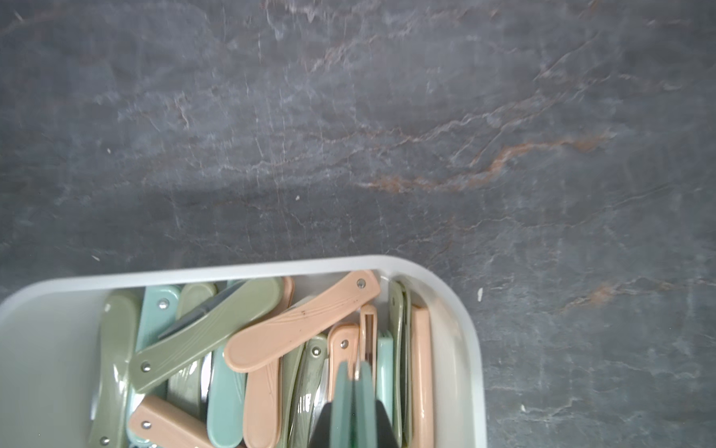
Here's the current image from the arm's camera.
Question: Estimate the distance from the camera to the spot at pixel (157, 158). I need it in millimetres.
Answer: 189 mm.

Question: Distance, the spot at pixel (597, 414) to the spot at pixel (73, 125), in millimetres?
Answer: 421 mm.

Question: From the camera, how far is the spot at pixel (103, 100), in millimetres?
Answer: 188 mm.

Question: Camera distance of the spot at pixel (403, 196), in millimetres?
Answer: 191 mm.

